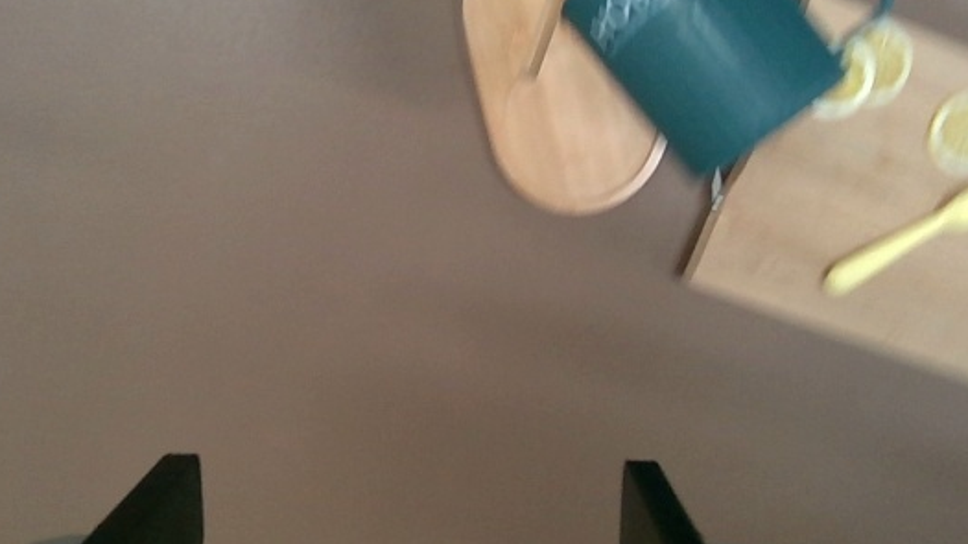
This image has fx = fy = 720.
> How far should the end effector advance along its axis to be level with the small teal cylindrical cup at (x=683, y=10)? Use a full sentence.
Along the tool axis, the small teal cylindrical cup at (x=683, y=10) sits beyond the tool tip by 4.3in.
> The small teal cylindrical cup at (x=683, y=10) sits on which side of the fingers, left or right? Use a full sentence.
With the gripper as reference, the small teal cylindrical cup at (x=683, y=10) sits to the right.
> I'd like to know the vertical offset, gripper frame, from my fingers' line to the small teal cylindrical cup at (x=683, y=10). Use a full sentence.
In the gripper's frame, the small teal cylindrical cup at (x=683, y=10)'s up/down displacement from the approach line is 5.3in up.
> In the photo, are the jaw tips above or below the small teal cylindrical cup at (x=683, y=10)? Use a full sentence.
In the photo, the jaw tips are below the small teal cylindrical cup at (x=683, y=10).
